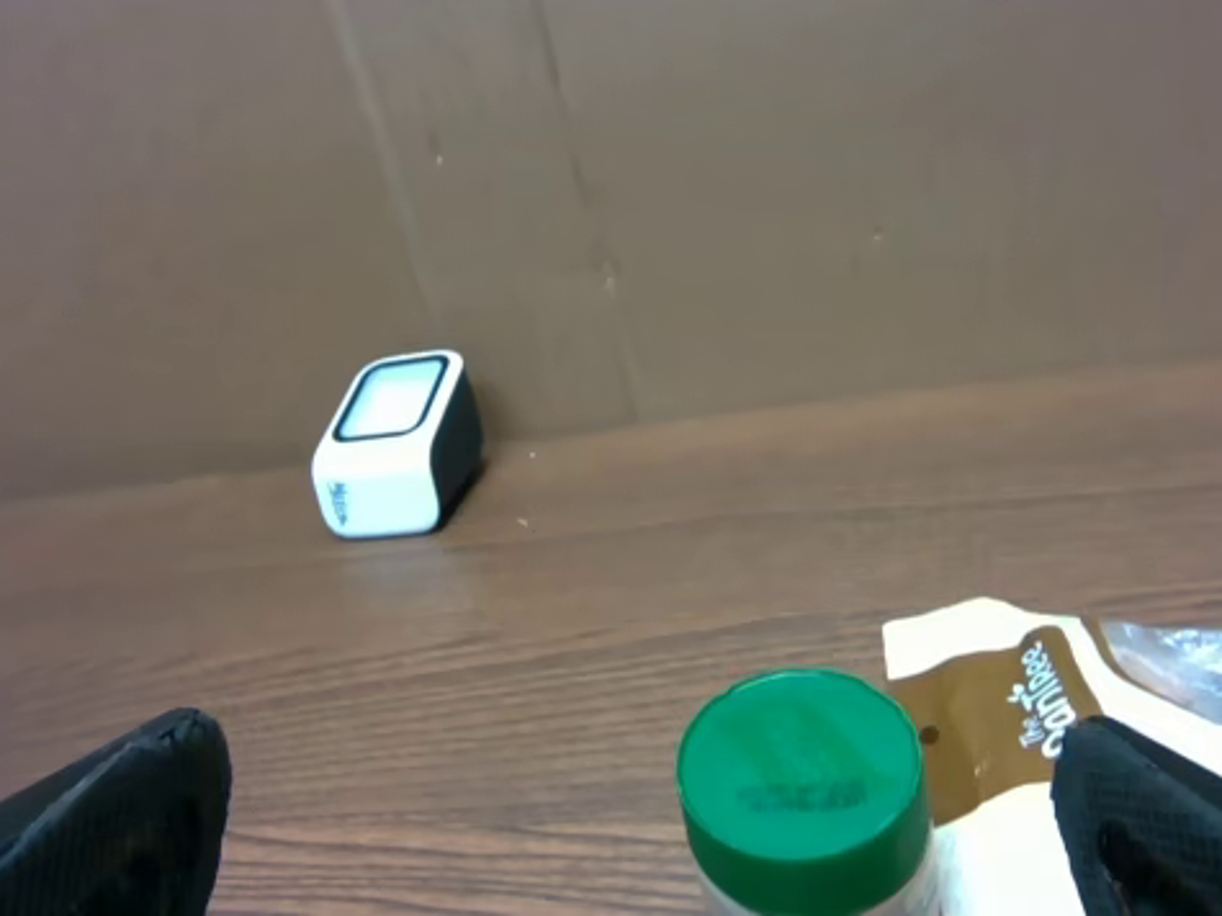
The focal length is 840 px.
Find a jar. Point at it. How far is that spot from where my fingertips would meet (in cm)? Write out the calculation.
Where the fingertips would meet: pixel (659, 756), depth ≈ 9.5 cm
Jar: pixel (803, 778), depth ≈ 21.5 cm
Ahead = object depth - fingertip depth = 21.5 - 9.5 = 12.0 cm
Right of the fingertips ≈ 3.7 cm
Down from the fingertips ≈ 5.0 cm
Distance = sqrt(ahead^2 + right^2 + down^2) = sqrt(12.0^2 + 3.7^2 + 5.0^2) = 13.5 cm
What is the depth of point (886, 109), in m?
0.53
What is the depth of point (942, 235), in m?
0.56
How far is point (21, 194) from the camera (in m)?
0.67
